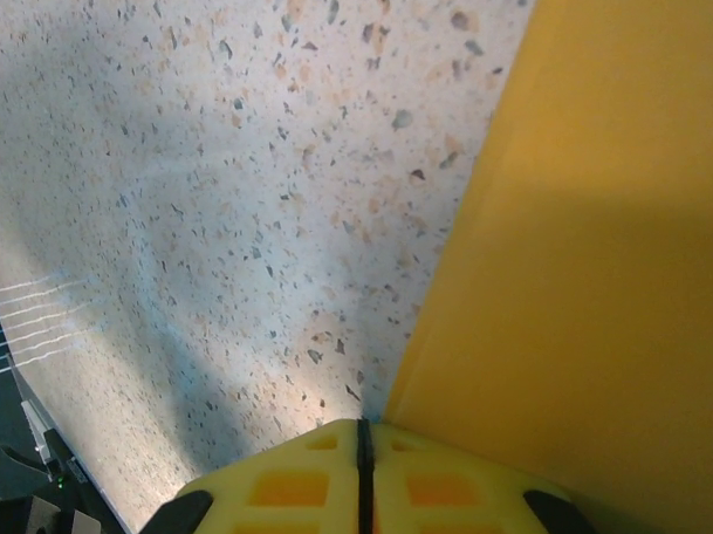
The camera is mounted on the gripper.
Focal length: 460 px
(1) Estimate how far from the lens pixel (42,171) is. Measure in inches. Return JSON.
Solution: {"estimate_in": 8.7}
(2) How much distance separates the camera from pixel (515,447)? Measure in inches. Return JSON.
Solution: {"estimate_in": 2.7}
(3) I'm trying to tell which is farther from the camera, pixel (326,459) or pixel (247,125). Return JSON.
Solution: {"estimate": "pixel (247,125)"}
(4) pixel (83,191) vs pixel (264,241), which is further away
Return JSON.
Solution: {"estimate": "pixel (83,191)"}
(5) So is pixel (633,506) further from the camera than 1 inch, would you say? Return JSON.
Solution: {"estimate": true}
